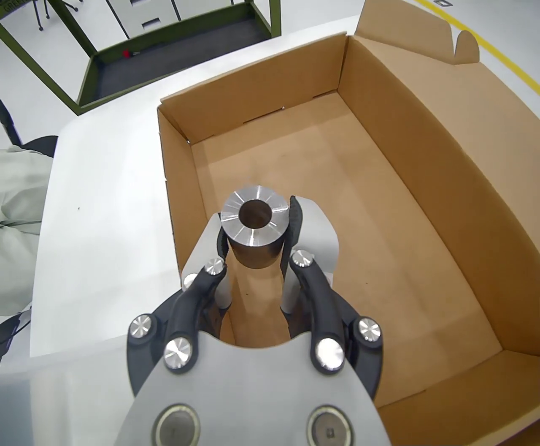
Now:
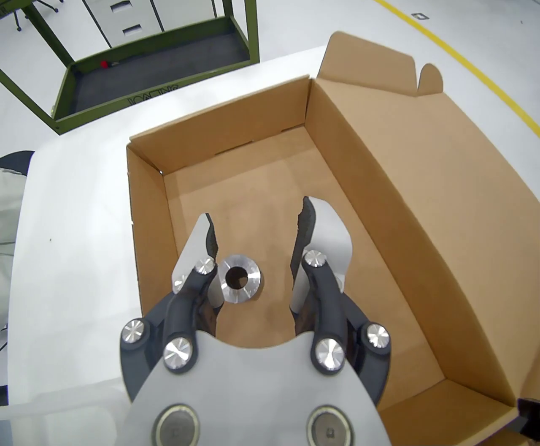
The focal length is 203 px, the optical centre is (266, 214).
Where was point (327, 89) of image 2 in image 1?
[366, 44]
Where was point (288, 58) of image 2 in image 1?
[316, 28]
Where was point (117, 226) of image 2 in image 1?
[145, 195]
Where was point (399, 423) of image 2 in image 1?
[456, 395]
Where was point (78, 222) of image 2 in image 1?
[106, 192]
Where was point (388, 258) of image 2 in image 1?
[437, 221]
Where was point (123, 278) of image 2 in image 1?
[152, 245]
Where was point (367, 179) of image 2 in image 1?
[414, 134]
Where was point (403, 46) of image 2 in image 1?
hidden
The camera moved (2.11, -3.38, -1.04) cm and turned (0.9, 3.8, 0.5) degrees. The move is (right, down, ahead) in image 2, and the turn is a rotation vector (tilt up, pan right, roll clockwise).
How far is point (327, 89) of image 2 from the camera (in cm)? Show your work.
In image 1: (366, 44)
Lens distortion: too large to triangulate
Estimated depth ≈ 20.7 cm
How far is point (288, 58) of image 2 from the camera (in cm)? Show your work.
In image 1: (316, 28)
Lens distortion: too large to triangulate
Estimated depth ≈ 33.8 cm
